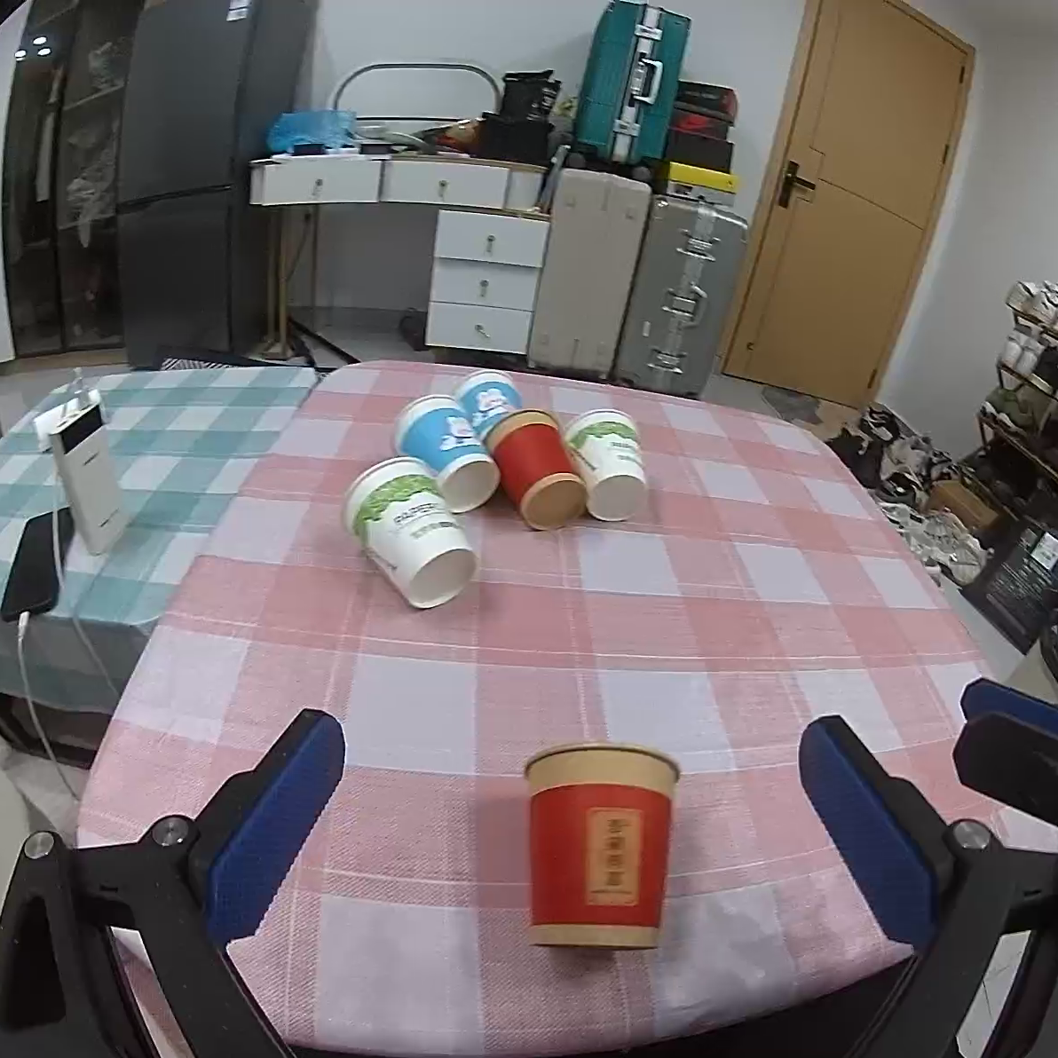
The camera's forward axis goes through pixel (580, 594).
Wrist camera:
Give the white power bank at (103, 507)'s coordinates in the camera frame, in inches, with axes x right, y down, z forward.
[-19.2, -2.0, 16.3]

